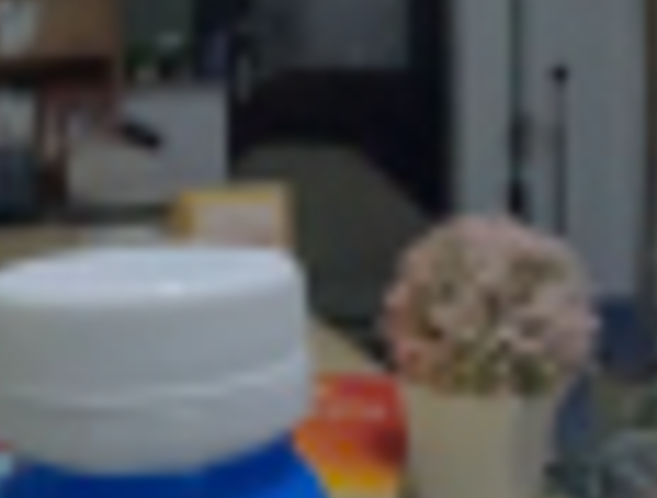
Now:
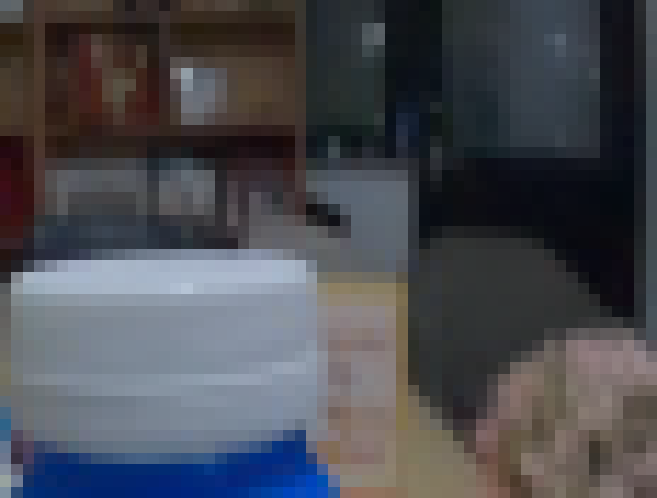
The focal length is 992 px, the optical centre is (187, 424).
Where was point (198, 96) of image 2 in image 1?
[15, 28]
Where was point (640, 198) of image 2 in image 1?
[448, 106]
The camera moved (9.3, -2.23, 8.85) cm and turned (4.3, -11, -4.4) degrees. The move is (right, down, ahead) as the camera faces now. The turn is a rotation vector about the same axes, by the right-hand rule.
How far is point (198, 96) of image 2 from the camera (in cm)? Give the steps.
Same point in image 1: (15, 28)
Lens distortion: too large to triangulate
Depth by eye ≈ 310.1 cm
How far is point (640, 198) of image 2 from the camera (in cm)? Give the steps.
Same point in image 1: (448, 106)
Lens distortion: too large to triangulate
Depth by eye ≈ 329.6 cm
